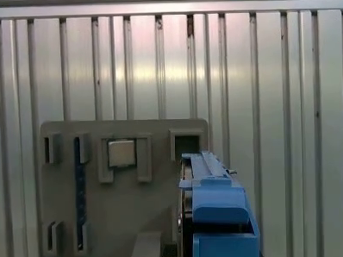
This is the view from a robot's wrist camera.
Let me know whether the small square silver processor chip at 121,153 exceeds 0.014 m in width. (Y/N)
Y

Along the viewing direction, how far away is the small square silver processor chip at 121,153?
About 0.417 m.

